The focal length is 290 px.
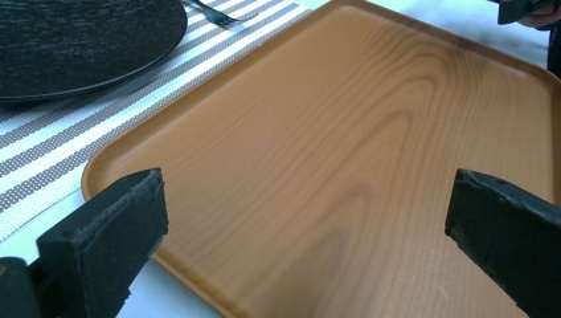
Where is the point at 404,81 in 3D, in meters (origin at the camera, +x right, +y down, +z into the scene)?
(0.121, -0.075, 0.277)

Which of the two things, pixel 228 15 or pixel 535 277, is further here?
pixel 228 15

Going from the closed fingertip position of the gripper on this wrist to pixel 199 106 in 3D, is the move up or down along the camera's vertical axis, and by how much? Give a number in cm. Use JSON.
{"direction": "up", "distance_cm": 4.6}

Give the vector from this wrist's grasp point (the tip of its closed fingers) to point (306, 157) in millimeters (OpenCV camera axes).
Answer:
(8, -8, 88)

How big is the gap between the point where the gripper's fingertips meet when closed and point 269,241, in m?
0.06

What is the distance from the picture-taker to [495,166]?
0.716 ft

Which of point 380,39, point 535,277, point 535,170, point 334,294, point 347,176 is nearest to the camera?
point 535,277

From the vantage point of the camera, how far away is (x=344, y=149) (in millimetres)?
210

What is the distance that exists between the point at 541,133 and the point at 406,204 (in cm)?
17.3

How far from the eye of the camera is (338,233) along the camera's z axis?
166 millimetres

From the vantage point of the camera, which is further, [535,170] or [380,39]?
[380,39]

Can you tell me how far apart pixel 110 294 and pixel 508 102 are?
0.35 meters

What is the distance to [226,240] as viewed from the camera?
0.15 metres

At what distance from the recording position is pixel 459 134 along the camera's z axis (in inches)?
9.30

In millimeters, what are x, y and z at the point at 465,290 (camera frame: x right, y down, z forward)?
(100, 71, 153)

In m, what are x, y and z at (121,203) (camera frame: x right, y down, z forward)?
(-0.036, 0.010, 0.065)

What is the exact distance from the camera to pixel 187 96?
0.21m

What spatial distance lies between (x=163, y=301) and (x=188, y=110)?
0.433 ft

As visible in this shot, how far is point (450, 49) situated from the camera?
12.97 inches

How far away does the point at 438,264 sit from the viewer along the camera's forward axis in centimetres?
16.1

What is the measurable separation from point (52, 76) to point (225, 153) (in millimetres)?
147

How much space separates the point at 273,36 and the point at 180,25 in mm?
87

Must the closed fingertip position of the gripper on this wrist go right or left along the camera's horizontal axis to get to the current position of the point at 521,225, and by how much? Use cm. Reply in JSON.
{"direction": "right", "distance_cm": 4.5}

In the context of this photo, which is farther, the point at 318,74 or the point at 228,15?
the point at 228,15

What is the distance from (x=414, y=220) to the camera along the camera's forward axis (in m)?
0.18

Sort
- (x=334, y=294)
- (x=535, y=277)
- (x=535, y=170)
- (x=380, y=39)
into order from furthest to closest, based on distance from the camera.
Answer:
1. (x=380, y=39)
2. (x=535, y=170)
3. (x=334, y=294)
4. (x=535, y=277)

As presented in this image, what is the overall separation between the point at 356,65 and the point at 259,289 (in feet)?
0.75
